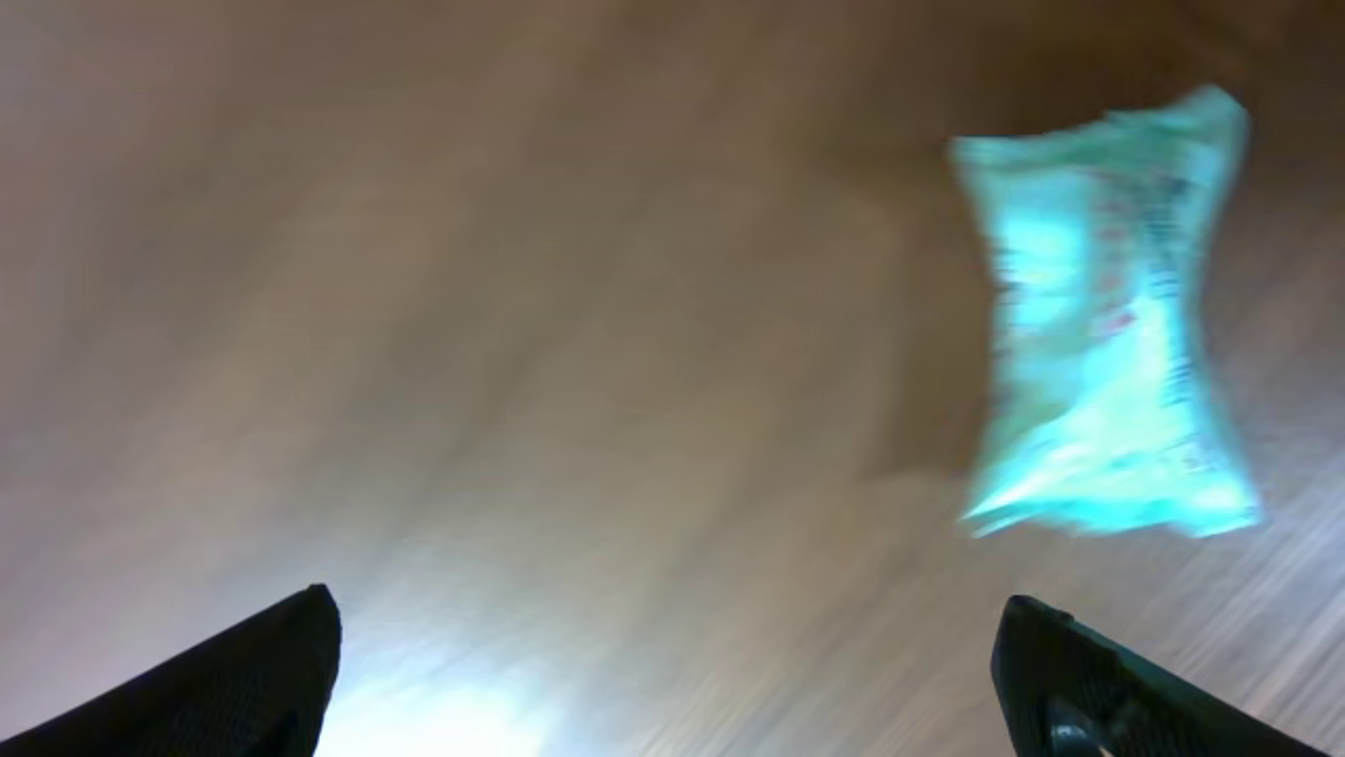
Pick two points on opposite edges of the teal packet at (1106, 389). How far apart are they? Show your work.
Real size ≈ 11.3 cm
Endpoints: (1099, 123), (1111, 533)
Apparent size = √((1111 - 1099)² + (533 - 123)²) = 410 px
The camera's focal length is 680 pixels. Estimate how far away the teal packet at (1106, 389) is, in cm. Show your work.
Distance from the camera = focal length × real size / apparent size = 680 × 11.3 / 410 = 18.7 cm
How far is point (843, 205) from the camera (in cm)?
22.8
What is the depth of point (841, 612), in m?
0.23
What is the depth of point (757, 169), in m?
0.23
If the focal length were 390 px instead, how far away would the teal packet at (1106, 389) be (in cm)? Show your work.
Distance from the camera = focal length × real size / apparent size = 390 × 11.3 / 410 = 10.7 cm
